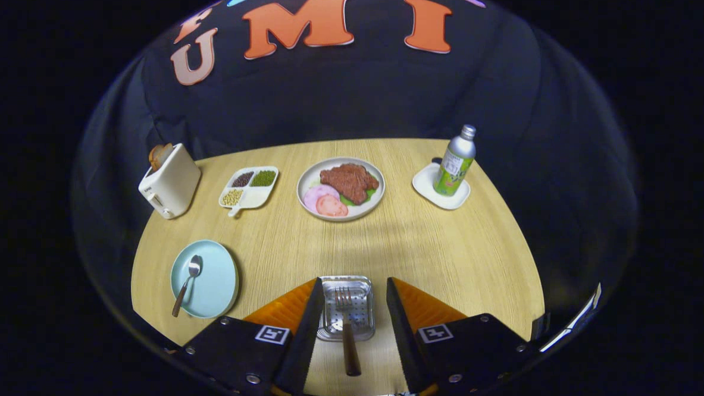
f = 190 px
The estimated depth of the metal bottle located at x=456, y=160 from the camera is 33.5 cm.
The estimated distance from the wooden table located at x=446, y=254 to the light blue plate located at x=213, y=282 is 48.3 cm.
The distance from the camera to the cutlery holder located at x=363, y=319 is 24.7 cm.
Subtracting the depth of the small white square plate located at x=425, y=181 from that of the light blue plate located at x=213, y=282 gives -16.2 cm.
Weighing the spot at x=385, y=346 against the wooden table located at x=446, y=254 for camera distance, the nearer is the spot at x=385, y=346.
